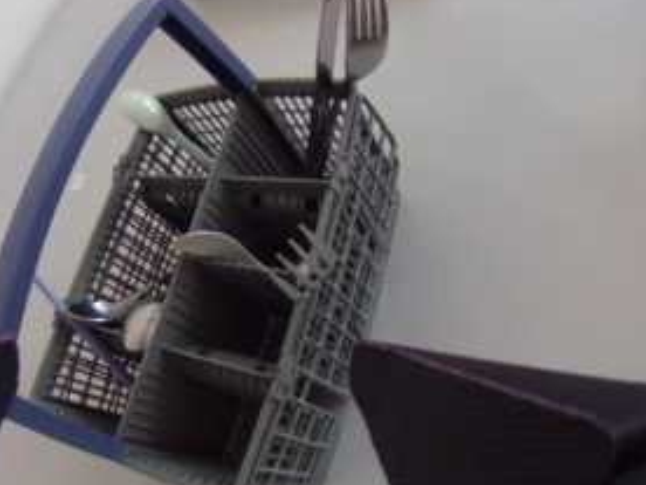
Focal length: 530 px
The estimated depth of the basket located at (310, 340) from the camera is 10.2 inches.
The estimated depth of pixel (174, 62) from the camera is 21.3 inches.
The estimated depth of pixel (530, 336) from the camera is 12.1 inches.
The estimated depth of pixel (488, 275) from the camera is 13.1 inches.
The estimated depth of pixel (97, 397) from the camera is 11.9 inches.
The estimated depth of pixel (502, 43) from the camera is 15.7 inches.
